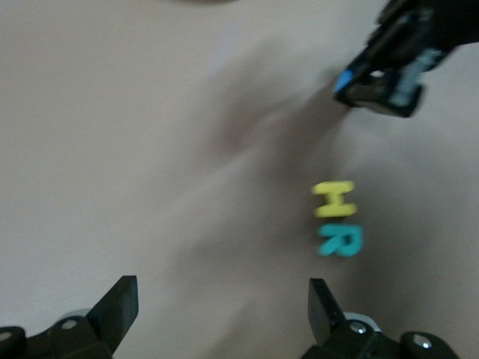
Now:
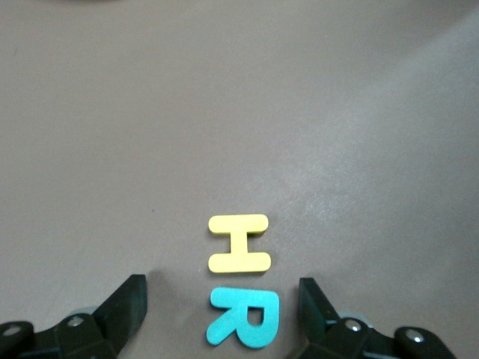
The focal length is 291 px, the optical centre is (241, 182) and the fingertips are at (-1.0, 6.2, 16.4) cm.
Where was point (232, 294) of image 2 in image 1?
[333, 229]
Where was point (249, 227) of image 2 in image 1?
[341, 189]
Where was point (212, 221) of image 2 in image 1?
[316, 187]
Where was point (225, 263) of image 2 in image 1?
[327, 212]
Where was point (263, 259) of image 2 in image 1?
[351, 208]
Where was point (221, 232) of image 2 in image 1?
[323, 193]
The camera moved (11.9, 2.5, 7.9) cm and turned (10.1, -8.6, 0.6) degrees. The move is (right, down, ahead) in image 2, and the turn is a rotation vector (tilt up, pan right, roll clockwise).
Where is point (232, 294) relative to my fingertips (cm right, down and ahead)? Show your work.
In image 1: (333, 229)
Lens distortion: small
With the camera's turn undone = (333, 229) rotated by (-10.1, 8.6, -0.6) degrees = (391, 287)
Parallax in x = 391 - 232 = 159 px
Pixels from centre = 391 - 241 = 150 px
Depth = (focal length × move right - pixels from centre × move ahead) / parallax = (291 × 11.9 - 150 × 7.9) / 159 = (3462.9 - 1185) / 159 = 2277.9 / 159 = 14.3 cm
Right of the camera = (x - centre x) × depth / focal length = (232 - 241) × 14.3 / 291 = -0.4 cm
Down from the camera = (y - centre y) × depth / focal length = (294 - 182) × 14.3 / 291 = 5.5 cm
Offset = (right, down, depth) - fingertips = (-0.4, 5.5, 14.3) - (-1.0, 6.2, 16.4) = (0.6, -0.7, -2.1) cm
Between the fingers? yes
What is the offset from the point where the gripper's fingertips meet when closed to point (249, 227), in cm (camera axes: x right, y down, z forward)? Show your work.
In image 1: (341, 189)
Lens distortion: small
With the camera's turn undone = (341, 189) rotated by (-10.1, 8.6, -0.6) degrees = (396, 242)
Parallax in x = 396 - 249 = 147 px
Pixels from centre = 396 - 241 = 155 px
Depth = (focal length × move right - pixels from centre × move ahead) / parallax = (291 × 11.9 - 155 × 7.9) / 147 = (3462.9 - 1224.5) / 147 = 2238.4 / 147 = 15.2 cm
Right of the camera = (x - centre x) × depth / focal length = (249 - 241) × 15.2 / 291 = 0.4 cm
Down from the camera = (y - centre y) × depth / focal length = (227 - 182) × 15.2 / 291 = 2.4 cm
Offset = (right, down, depth) - fingertips = (0.4, 2.4, 15.2) - (-1.0, 6.2, 16.4) = (1.4, -3.8, -1.2) cm
Between the fingers? no
